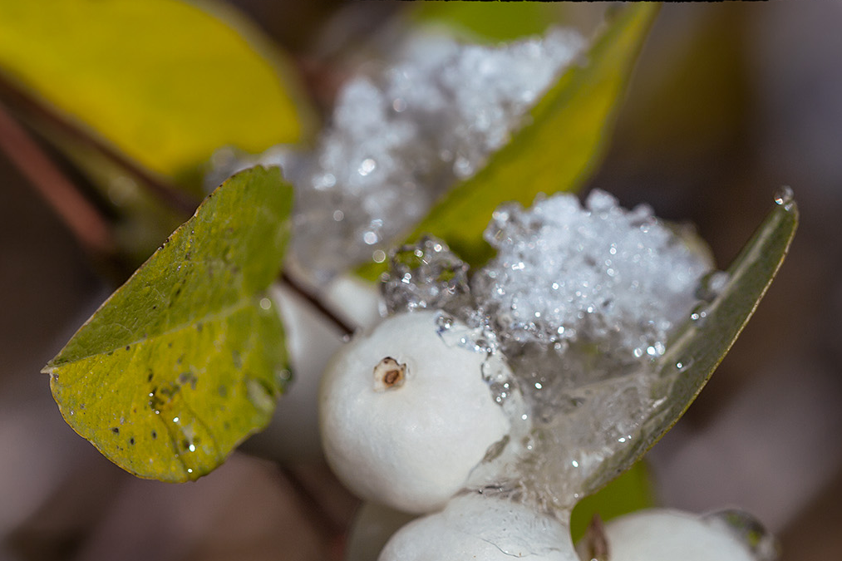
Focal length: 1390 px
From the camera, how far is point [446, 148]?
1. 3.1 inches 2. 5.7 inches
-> 1.
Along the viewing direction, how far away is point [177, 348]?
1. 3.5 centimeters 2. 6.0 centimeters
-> 2.
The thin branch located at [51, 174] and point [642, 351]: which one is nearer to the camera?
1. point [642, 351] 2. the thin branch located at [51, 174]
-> 1.
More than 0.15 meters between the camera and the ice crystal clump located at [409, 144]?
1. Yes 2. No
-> 2.
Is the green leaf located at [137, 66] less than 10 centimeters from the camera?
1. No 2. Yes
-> 2.
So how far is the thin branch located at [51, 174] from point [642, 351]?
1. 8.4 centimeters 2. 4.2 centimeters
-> 2.
